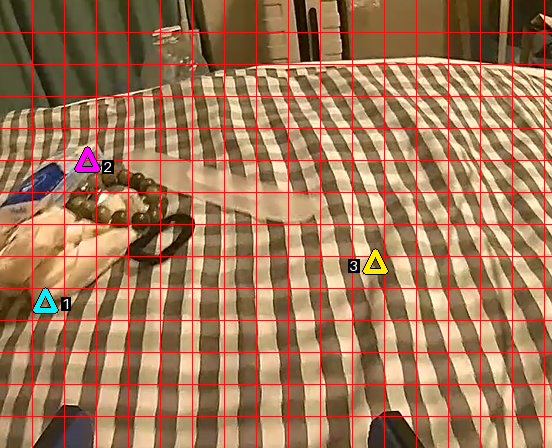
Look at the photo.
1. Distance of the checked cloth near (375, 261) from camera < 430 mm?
yes
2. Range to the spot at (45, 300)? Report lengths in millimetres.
220
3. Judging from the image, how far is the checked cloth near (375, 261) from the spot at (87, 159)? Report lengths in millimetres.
209
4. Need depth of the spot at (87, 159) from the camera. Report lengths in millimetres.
293
